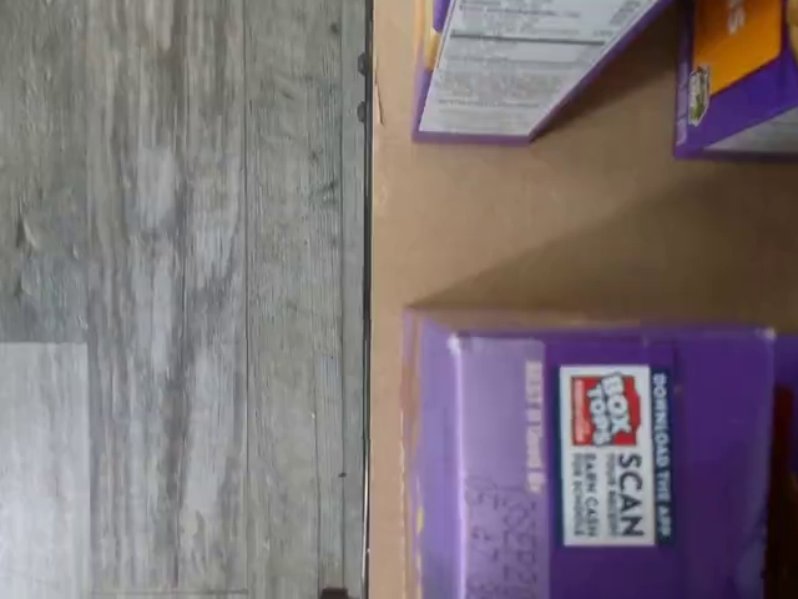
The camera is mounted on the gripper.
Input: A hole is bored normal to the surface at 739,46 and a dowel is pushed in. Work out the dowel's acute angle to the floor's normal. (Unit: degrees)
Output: 88
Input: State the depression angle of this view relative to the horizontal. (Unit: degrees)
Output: 89
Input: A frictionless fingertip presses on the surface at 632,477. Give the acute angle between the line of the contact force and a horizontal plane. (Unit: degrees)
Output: 87
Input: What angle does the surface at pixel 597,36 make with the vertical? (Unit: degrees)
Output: 0
